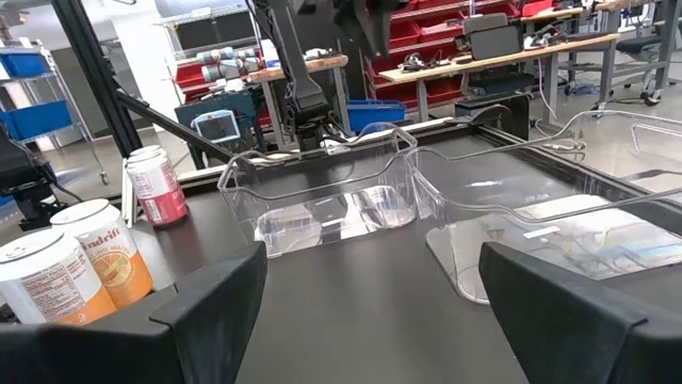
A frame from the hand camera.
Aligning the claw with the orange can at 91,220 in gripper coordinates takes 27.3 centimetres left and 9.6 centimetres down.
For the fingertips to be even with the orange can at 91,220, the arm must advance 22.9 centimetres.
